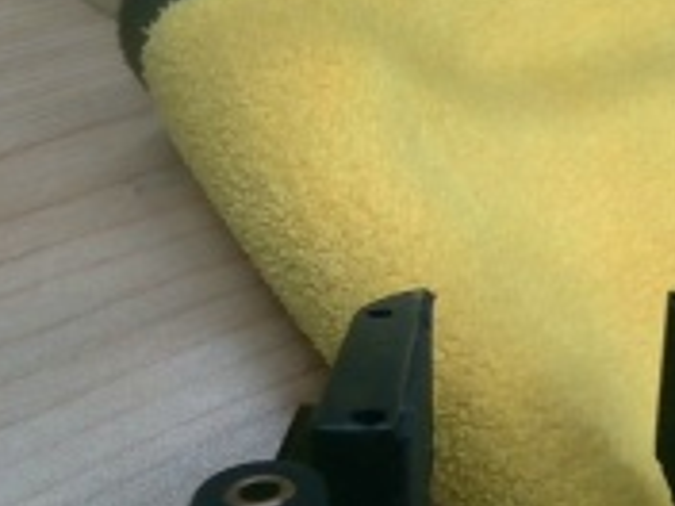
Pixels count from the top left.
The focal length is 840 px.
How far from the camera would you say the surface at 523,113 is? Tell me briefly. Estimated at 6.8 inches.
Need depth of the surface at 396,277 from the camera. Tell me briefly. Depth: 4.7 inches.
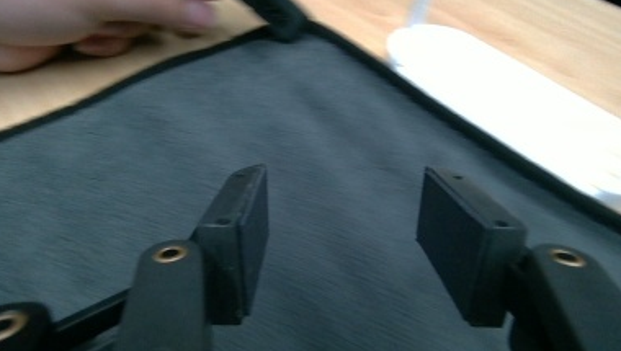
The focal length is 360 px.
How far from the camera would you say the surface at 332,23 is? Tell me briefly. Estimated at 11.3 inches.
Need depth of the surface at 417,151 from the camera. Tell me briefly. Depth: 8.2 inches.
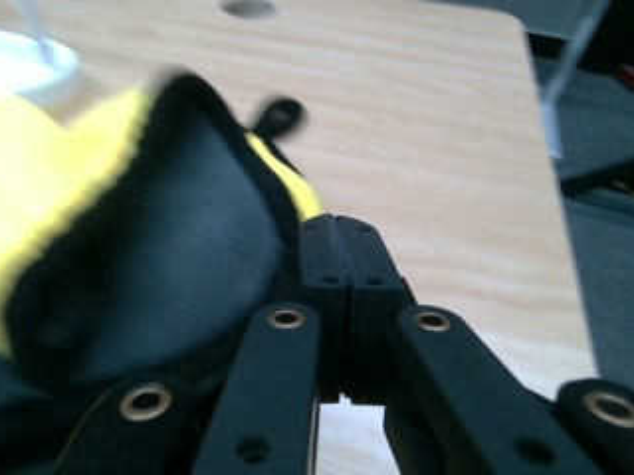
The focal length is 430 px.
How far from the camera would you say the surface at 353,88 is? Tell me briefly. Estimated at 12.0 inches.
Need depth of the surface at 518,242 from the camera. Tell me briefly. Depth: 8.3 inches.
